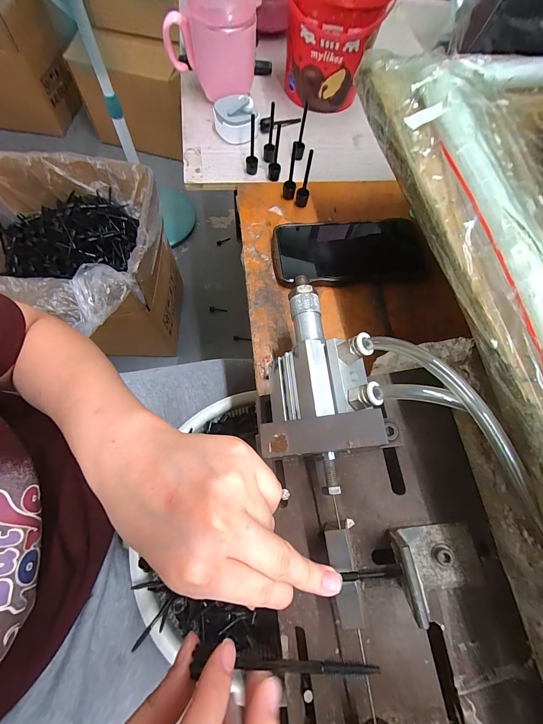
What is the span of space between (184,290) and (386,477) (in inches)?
41.46

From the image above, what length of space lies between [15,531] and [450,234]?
0.350m

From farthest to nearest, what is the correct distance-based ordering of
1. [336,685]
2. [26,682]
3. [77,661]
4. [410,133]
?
[77,661], [26,682], [410,133], [336,685]

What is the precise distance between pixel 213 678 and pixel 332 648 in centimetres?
10.1

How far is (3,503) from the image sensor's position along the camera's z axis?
0.207 m

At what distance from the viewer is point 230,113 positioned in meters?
0.368

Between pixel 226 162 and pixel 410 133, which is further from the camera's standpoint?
pixel 226 162

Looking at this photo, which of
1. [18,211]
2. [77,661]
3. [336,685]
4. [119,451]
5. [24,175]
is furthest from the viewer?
[18,211]

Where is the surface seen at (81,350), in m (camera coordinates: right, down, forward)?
(-0.156, -0.010, 0.243)

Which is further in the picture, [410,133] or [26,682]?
[26,682]

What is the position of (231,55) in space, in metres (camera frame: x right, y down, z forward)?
(-0.051, -0.394, 0.382)

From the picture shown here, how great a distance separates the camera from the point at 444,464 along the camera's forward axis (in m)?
0.211

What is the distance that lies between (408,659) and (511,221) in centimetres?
26.3

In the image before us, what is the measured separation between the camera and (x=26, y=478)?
219 millimetres

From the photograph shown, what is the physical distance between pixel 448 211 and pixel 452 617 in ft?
0.824

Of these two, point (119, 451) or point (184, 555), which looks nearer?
point (184, 555)

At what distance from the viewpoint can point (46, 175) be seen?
2.452 feet

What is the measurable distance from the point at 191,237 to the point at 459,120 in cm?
115.2

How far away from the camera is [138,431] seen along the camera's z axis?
173 mm

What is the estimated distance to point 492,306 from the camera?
160 millimetres

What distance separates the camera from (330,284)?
317 millimetres

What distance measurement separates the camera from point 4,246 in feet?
2.705

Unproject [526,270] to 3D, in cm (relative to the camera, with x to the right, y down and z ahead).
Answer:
(13.2, -4.8, 15.4)
